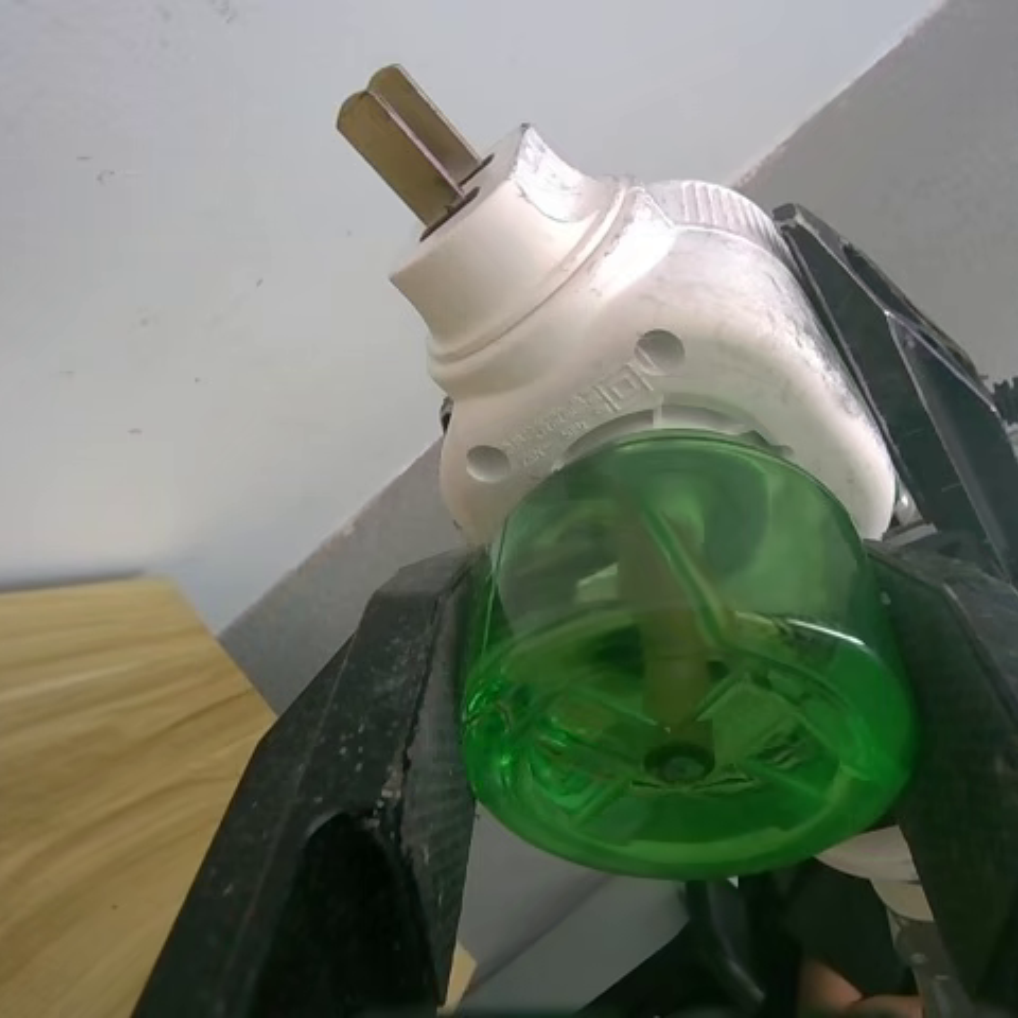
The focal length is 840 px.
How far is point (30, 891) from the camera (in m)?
0.288
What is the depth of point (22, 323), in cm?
31.6
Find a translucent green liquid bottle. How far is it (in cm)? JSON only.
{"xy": [690, 711], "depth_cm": 7.9}
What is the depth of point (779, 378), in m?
0.093
